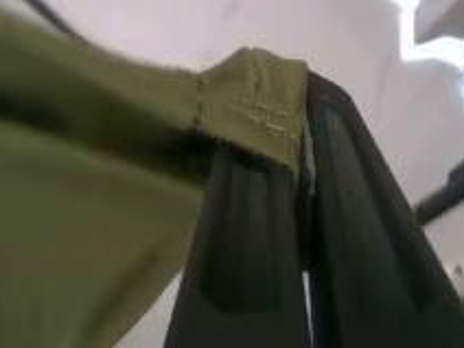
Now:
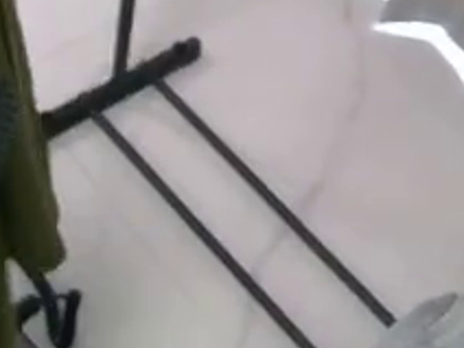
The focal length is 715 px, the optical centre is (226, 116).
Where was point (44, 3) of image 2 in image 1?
out of view
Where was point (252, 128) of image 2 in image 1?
[123, 27]
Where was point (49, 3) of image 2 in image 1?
out of view
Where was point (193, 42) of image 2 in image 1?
out of view
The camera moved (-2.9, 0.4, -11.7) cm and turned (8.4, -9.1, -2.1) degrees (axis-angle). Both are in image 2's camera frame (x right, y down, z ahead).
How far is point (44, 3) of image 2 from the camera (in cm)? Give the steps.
Match in image 1: out of view, so can't triangulate
Depth ≈ 144.9 cm
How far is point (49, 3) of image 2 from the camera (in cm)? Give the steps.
Match in image 1: out of view, so can't triangulate
Depth ≈ 145.0 cm
